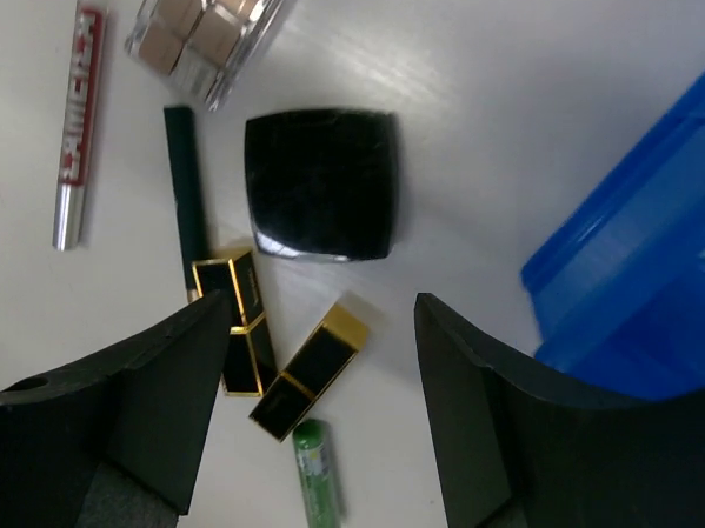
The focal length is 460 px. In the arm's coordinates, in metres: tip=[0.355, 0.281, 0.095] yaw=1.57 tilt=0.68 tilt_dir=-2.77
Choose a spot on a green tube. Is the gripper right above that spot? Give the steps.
Green tube: at (317, 469)
Spot straight below the gripper: (364, 256)
Error right in the picture ≈ -0.027 m
Error up in the picture ≈ -0.124 m
Picture right, in the arm's axes = (cos(yaw), sin(yaw)) = (cos(1.57), sin(1.57)) = (0.001, 1.000)
Picture up, in the arm's axes = (-sin(yaw), cos(yaw)) = (-1.000, 0.001)
Move = error right × picture right + error up × picture up = -0.027 × (0.001, 1.000) + (-0.124) × (-1.000, 0.001) = (0.124, -0.027) m
Goal = tip + move = (0.355, 0.281) + (0.124, -0.027) = (0.479, 0.254) m
Distance to move = √(0.124² + (-0.027)²) = 0.127 m
Lined up (within 0.02 m)? 0.127 ≥ 0.02, so no
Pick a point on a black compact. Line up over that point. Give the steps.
Black compact: at (323, 184)
Spot straight below the gripper: (364, 256)
Error right in the picture ≈ -0.018 m
Error up in the picture ≈ 0.032 m
Picture right, in the arm's axes = (cos(yaw), sin(yaw)) = (cos(1.57), sin(1.57)) = (0.001, 1.000)
Picture up, in the arm's axes = (-sin(yaw), cos(yaw)) = (-1.000, 0.001)
Move = error right × picture right + error up × picture up = -0.018 × (0.001, 1.000) + 0.032 × (-1.000, 0.001) = (-0.032, -0.018) m
Goal = tip + move = (0.355, 0.281) + (-0.032, -0.018) = (0.323, 0.263) m
Distance to move = √((-0.032)² + (-0.018)²) = 0.037 m
Already lined up (within 0.02 m)? 0.037 ≥ 0.02, so no
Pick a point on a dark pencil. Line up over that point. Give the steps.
Dark pencil: at (187, 199)
Spot straight below the gripper: (364, 256)
Error right in the picture ≈ -0.091 m
Error up in the picture ≈ 0.021 m
Picture right, in the arm's axes = (cos(yaw), sin(yaw)) = (cos(1.57), sin(1.57)) = (0.001, 1.000)
Picture up, in the arm's axes = (-sin(yaw), cos(yaw)) = (-1.000, 0.001)
Move = error right × picture right + error up × picture up = -0.091 × (0.001, 1.000) + 0.021 × (-1.000, 0.001) = (-0.021, -0.091) m
Goal = tip + move = (0.355, 0.281) + (-0.021, -0.091) = (0.334, 0.190) m
Distance to move = √((-0.021)² + (-0.091)²) = 0.093 m
Already lined up (within 0.02 m)? 0.093 ≥ 0.02, so no
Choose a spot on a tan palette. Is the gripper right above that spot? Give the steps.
Tan palette: at (205, 17)
Spot straight below the gripper: (364, 256)
Error right in the picture ≈ -0.072 m
Error up in the picture ≈ 0.103 m
Picture right, in the arm's axes = (cos(yaw), sin(yaw)) = (cos(1.57), sin(1.57)) = (0.001, 1.000)
Picture up, in the arm's axes = (-sin(yaw), cos(yaw)) = (-1.000, 0.001)
Move = error right × picture right + error up × picture up = -0.072 × (0.001, 1.000) + 0.103 × (-1.000, 0.001) = (-0.103, -0.072) m
Goal = tip + move = (0.355, 0.281) + (-0.103, -0.072) = (0.252, 0.209) m
Distance to move = √((-0.103)² + (-0.072)²) = 0.126 m
Lined up (within 0.02 m)? 0.126 ≥ 0.02, so no
